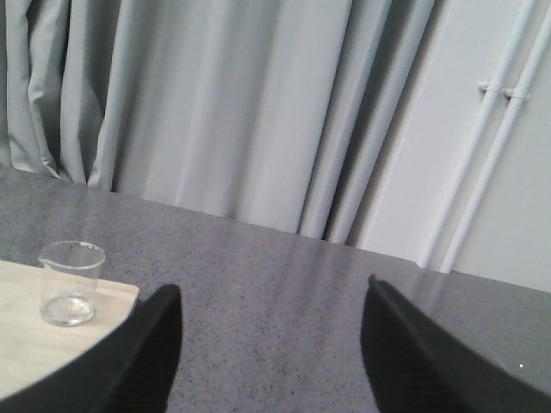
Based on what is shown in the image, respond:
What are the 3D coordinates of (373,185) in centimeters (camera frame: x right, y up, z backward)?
(17.9, 2.3, -79.5)

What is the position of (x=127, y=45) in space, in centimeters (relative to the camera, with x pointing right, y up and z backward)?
(-24.0, 24.3, -67.8)

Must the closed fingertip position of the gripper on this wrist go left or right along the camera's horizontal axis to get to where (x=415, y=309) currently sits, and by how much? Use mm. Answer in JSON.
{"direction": "right", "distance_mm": 31}

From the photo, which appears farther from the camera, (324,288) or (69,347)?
(324,288)

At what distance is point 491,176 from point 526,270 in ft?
0.750

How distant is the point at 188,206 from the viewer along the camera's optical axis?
77.1 cm

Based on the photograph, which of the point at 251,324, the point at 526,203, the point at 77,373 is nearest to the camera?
the point at 77,373

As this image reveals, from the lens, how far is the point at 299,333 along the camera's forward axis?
0.488m

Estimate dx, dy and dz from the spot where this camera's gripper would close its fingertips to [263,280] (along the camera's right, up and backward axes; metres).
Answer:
(-0.021, -0.085, -0.471)

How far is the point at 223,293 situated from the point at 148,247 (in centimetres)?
13.9

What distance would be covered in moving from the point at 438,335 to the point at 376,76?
0.706 metres

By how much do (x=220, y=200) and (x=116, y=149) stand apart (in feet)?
0.658

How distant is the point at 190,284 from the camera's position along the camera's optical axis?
526 mm

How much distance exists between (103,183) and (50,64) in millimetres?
208

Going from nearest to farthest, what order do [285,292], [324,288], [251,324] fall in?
[251,324] → [285,292] → [324,288]

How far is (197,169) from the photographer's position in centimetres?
74.9

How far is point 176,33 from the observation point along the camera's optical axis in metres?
0.720

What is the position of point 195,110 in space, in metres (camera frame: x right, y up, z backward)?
(-0.143, 0.148, -0.721)

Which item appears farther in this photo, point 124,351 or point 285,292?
point 285,292

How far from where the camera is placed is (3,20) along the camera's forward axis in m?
0.666

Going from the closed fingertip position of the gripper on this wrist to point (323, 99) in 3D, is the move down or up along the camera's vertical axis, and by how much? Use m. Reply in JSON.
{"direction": "up", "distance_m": 0.198}

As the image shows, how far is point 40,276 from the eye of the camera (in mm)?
431

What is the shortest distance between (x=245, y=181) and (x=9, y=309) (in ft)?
1.513

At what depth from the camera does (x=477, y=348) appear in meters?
0.566

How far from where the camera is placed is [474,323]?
0.634 meters

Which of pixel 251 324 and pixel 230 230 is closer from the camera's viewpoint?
pixel 251 324

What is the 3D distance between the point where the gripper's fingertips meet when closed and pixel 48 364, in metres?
0.290
